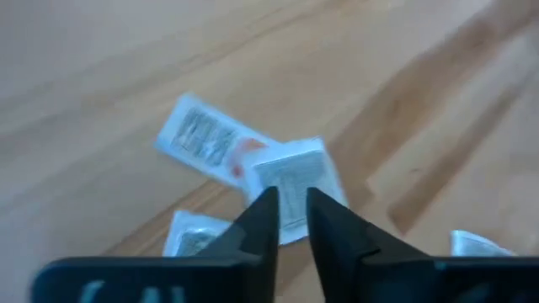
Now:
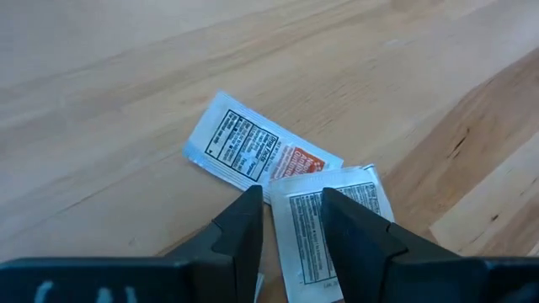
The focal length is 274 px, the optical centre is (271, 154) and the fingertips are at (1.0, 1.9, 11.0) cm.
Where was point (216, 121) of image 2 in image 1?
[182, 119]
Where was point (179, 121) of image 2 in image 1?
[151, 119]
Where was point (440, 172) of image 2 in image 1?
[374, 137]
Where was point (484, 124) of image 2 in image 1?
[409, 97]
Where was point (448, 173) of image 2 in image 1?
[380, 138]
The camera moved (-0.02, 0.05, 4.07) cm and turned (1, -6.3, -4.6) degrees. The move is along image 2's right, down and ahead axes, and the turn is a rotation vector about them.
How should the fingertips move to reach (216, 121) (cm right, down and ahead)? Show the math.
Same point in image 1: (182, 119)
Lens distortion: small
With the camera's turn undone = (182, 119) rotated by (-1, 6.3, 4.6) degrees = (217, 119)
Shift in y = 119 - 121 = -2 px, too small to triangulate
Depth: about 11.1 cm
Right of the camera = (x - centre x) * depth / focal length = (216 - 271) * 11.1 / 274 = -2.2 cm
Down from the camera = (y - centre y) * depth / focal length = (121 - 154) * 11.1 / 274 = -1.3 cm
Offset = (right, down, depth) - fingertips = (-2.2, -1.3, 11.1) - (1.0, 1.9, 11.0) = (-3.2, -3.2, 0.1) cm
Between the fingers? no
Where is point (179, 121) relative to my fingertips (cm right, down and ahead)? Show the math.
Same point in image 1: (151, 119)
Lens distortion: small
With the camera's turn undone = (151, 119) rotated by (-1, 6.3, 4.6) degrees = (188, 117)
Shift in x = 188 - 179 = 9 px, too small to triangulate
Depth: about 10.6 cm
Right of the camera = (x - centre x) * depth / focal length = (179 - 271) * 10.6 / 274 = -3.6 cm
Down from the camera = (y - centre y) * depth / focal length = (121 - 154) * 10.6 / 274 = -1.3 cm
Offset = (right, down, depth) - fingertips = (-3.6, -1.3, 10.6) - (1.0, 1.9, 11.0) = (-4.6, -3.2, -0.4) cm
Between the fingers? no
